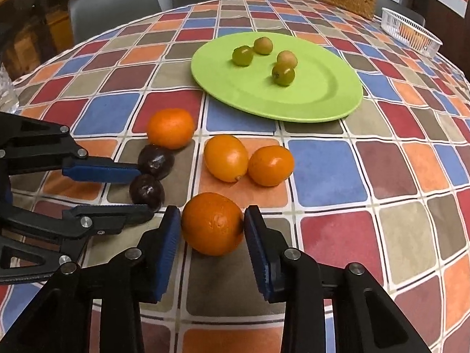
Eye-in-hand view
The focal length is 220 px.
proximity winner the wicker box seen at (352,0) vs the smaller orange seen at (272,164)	the smaller orange
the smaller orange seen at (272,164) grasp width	3 cm
